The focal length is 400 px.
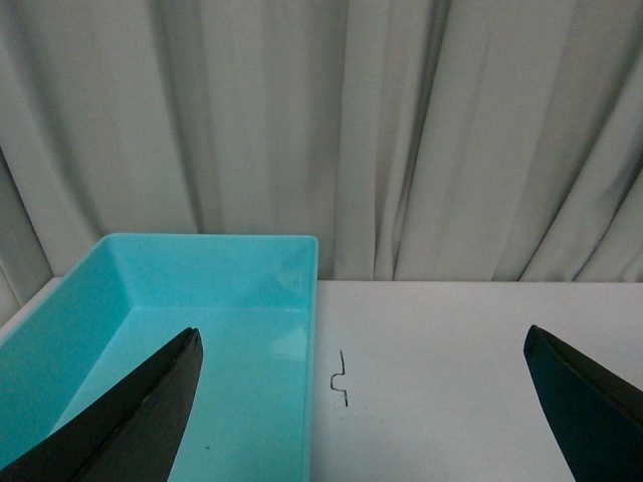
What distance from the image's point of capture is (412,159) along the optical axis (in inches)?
18.11

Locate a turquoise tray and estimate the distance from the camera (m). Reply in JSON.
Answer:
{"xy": [131, 311], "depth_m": 0.486}

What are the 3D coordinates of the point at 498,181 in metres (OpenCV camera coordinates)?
(0.200, -0.074, 0.450)

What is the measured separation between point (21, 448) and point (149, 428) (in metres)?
0.340

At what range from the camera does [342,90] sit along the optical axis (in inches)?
15.64

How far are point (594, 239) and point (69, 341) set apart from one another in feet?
2.010

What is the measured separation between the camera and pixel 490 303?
51.3 cm

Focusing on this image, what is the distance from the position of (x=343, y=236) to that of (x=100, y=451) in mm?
449

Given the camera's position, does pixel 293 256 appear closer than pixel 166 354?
No

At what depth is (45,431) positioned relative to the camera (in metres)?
0.342

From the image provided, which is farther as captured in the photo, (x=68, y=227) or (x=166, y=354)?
(x=68, y=227)

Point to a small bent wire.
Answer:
[343,372]

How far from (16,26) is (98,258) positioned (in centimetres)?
23.2

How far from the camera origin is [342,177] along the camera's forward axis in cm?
45.4

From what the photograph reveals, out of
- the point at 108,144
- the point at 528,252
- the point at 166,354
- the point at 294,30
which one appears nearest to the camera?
the point at 166,354

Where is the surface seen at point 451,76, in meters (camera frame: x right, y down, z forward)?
(0.126, -0.165, 0.386)

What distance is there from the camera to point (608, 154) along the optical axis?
1.421 feet

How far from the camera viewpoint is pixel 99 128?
43.2 cm

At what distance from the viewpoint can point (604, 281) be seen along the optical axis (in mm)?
555
